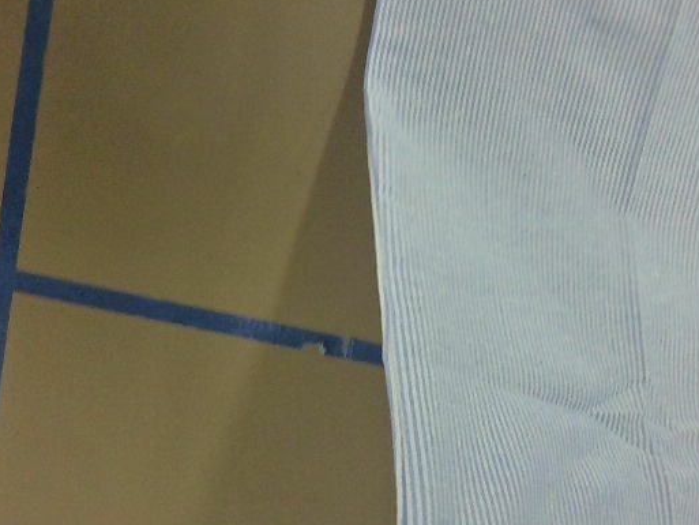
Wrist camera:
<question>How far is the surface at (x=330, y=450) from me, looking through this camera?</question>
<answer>29.3 cm</answer>
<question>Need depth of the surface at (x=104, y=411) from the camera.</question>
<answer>29.4 cm</answer>
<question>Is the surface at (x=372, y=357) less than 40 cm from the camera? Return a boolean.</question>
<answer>true</answer>
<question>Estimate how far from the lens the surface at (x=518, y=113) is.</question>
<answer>27.8 cm</answer>
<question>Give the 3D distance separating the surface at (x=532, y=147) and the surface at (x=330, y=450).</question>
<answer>16.5 cm</answer>
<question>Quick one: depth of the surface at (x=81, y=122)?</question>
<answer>27.8 cm</answer>
